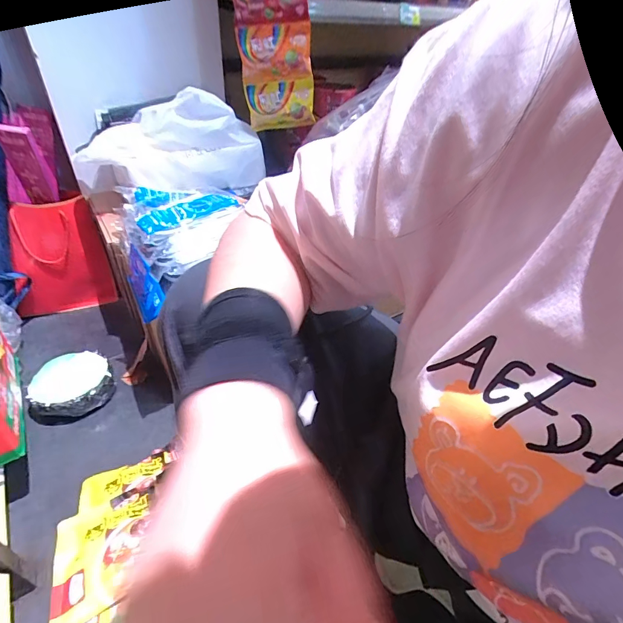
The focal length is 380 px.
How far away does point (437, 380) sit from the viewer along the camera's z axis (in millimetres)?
221

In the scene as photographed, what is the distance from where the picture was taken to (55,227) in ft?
3.28

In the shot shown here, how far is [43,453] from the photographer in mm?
780

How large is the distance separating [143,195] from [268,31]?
463 mm

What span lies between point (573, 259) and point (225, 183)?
98.3 cm

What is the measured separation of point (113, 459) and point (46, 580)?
0.715 feet

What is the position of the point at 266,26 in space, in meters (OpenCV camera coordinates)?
(-0.098, -0.621, 0.824)

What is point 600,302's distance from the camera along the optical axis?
0.17 meters

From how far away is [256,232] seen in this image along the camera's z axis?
32.3 cm

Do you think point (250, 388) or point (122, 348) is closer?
point (250, 388)

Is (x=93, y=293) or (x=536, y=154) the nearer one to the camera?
(x=536, y=154)

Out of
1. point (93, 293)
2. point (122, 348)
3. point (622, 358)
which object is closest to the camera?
point (622, 358)

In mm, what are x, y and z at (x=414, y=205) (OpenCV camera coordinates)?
(58, -59, 212)

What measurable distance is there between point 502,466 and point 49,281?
4.102ft

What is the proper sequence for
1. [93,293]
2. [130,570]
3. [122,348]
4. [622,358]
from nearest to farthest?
[622,358], [130,570], [122,348], [93,293]

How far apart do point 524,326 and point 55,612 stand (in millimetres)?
723

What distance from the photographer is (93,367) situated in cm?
90.3

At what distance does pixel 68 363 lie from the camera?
3.004ft

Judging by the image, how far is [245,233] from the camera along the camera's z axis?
0.33m

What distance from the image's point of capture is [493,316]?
7.44 inches

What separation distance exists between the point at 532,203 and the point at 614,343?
0.08m

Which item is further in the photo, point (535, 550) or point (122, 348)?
point (122, 348)

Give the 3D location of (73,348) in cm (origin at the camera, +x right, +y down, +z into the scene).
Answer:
(-66.8, 10.4, 106.3)
